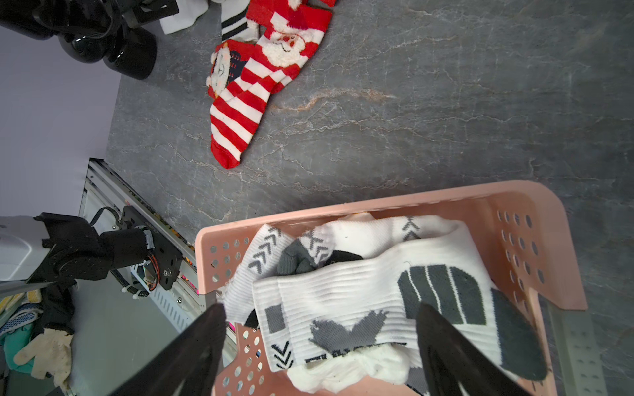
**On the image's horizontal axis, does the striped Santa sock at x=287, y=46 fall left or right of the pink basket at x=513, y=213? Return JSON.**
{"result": "left"}

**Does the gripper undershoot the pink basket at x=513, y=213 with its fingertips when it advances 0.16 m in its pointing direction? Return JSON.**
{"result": false}

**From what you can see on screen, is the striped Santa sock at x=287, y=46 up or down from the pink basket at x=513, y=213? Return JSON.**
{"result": "up"}

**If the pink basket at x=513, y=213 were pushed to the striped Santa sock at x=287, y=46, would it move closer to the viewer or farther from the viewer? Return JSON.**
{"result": "farther"}

